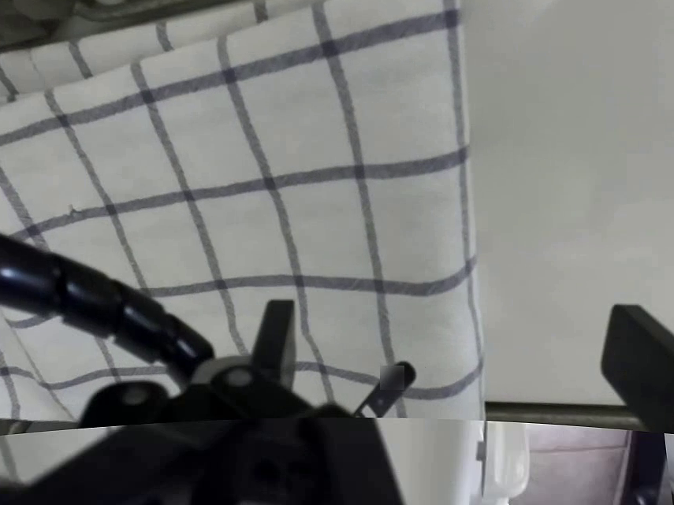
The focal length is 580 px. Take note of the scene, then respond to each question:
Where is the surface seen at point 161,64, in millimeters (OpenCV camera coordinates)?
(-62, -66, 206)

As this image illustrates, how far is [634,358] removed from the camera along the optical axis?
0.143 metres

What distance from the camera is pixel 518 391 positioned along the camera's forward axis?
0.227 m

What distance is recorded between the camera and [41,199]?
0.817ft

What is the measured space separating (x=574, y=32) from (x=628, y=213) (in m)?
0.060

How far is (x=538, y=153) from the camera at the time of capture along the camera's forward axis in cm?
18.5

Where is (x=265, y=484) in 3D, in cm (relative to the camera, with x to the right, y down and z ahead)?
(-1.3, 4.1, 10.2)

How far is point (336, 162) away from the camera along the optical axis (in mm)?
205

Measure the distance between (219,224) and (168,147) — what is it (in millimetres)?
35

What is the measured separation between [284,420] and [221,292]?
15.7 cm

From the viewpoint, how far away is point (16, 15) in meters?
0.217

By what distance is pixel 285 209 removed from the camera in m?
0.219

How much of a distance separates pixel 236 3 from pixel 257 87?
0.089ft

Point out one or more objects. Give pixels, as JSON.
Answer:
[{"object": "cable", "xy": [68, 287]}]

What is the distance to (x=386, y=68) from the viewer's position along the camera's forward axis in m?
0.186
